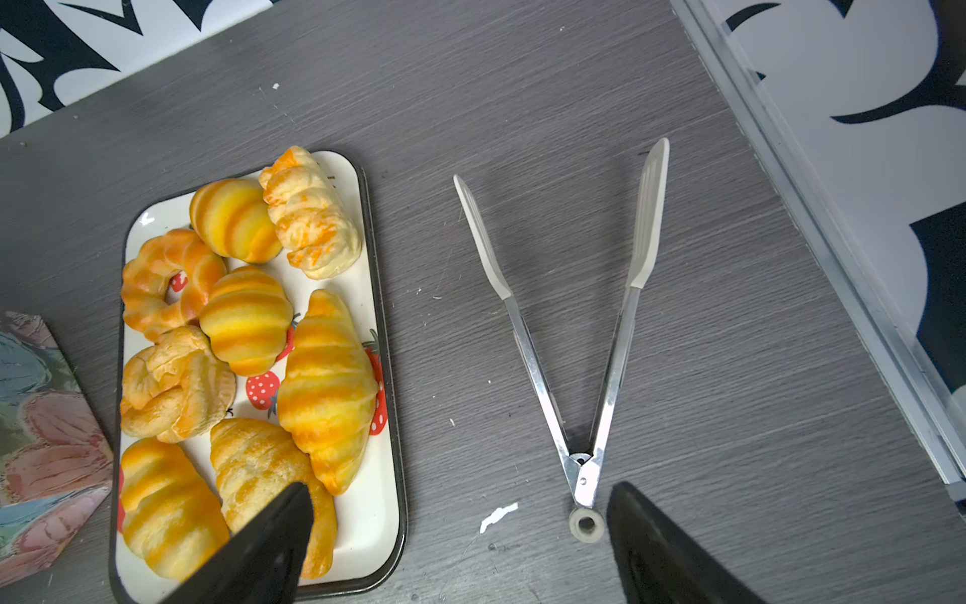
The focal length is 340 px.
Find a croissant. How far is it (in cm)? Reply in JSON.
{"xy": [317, 231], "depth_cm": 27.7}
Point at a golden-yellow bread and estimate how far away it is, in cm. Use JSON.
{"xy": [172, 529], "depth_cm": 26.3}
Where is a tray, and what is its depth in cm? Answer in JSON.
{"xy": [370, 508], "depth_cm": 26.8}
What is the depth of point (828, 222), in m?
0.255
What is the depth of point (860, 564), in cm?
21.5
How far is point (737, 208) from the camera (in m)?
0.268
